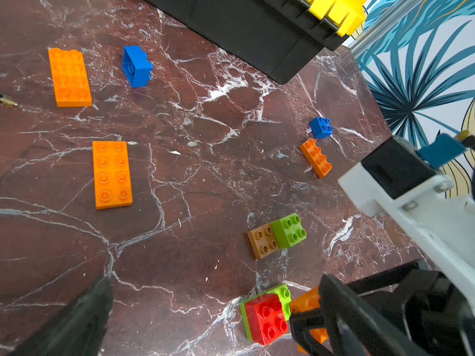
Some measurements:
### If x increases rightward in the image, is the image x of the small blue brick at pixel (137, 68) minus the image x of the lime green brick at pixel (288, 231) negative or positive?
negative

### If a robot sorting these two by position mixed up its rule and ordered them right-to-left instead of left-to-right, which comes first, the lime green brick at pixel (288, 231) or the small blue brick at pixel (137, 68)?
the lime green brick

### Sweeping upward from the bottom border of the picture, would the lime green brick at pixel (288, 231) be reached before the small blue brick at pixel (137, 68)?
yes

